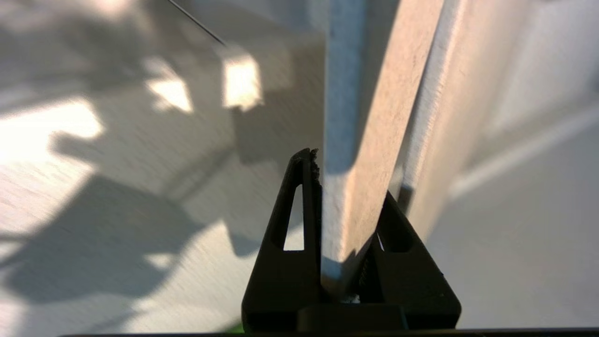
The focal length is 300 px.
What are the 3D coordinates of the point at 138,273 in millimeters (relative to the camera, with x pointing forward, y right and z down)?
(250, -135, 84)

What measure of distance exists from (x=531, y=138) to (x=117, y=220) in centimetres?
47.1

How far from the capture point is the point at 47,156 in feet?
0.568

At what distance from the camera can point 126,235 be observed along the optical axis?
0.736 feet

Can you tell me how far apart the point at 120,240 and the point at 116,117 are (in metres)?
0.099

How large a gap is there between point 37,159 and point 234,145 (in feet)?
0.372

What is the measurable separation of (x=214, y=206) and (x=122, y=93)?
10.6 centimetres

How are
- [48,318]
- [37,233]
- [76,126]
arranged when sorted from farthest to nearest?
1. [48,318]
2. [37,233]
3. [76,126]

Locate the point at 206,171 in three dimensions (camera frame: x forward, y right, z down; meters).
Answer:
(0.221, -0.069, -0.001)

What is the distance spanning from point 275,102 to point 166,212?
4.57 inches

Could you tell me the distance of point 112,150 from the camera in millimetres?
187

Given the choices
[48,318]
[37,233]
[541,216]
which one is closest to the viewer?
[37,233]

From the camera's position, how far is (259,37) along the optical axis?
18.5 centimetres

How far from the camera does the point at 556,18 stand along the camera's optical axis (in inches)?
11.60

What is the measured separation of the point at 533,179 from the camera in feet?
1.145

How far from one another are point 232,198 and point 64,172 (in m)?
0.110

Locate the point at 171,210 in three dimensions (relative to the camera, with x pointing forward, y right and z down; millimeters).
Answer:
(228, -98, 29)

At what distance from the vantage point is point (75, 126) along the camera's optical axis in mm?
172

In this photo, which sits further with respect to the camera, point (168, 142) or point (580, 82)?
point (580, 82)

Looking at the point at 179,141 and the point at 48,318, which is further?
the point at 48,318

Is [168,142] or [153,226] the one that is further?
[153,226]

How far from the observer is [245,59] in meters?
0.189

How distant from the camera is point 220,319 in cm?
33.7
